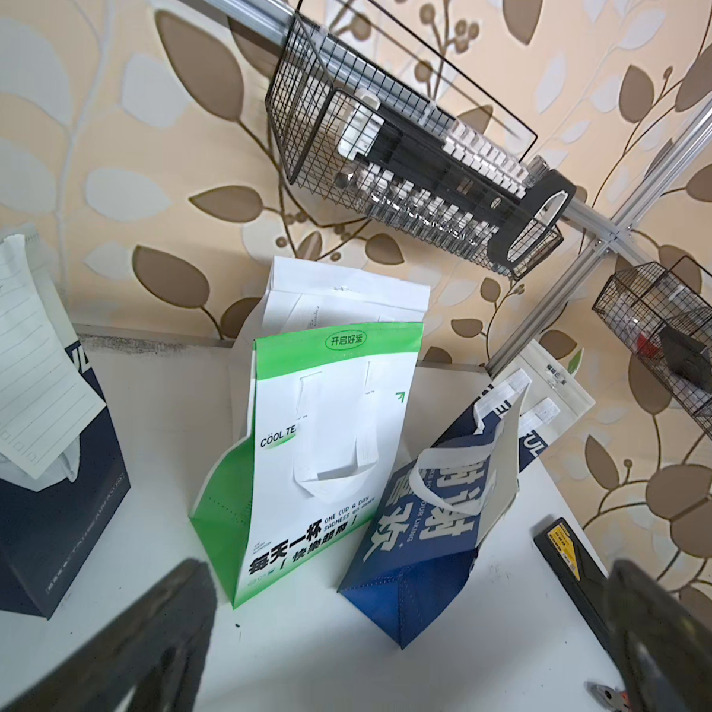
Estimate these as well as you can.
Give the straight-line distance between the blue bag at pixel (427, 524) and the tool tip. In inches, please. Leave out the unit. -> 14.5
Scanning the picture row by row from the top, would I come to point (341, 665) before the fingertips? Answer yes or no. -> no
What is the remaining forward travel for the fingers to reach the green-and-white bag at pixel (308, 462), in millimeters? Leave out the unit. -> 238
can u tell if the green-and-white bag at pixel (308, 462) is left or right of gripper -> left
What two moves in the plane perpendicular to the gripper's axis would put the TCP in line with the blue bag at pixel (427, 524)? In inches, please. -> 0.8 to the right; 10.6 down
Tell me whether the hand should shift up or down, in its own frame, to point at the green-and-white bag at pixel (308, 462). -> down
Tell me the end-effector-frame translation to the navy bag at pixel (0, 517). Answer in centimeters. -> 26.2 to the left; 11.4 down; 12.1 forward
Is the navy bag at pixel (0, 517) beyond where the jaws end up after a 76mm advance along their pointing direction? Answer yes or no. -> yes
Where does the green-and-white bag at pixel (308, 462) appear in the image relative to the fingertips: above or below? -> above
